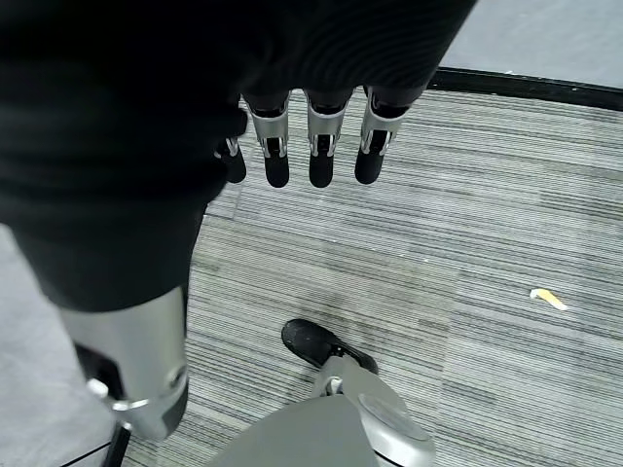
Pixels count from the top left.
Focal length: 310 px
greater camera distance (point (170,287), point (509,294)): Point (509,294)
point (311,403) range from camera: 8.0 in
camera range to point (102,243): 2.7 in
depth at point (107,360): 3.8 in
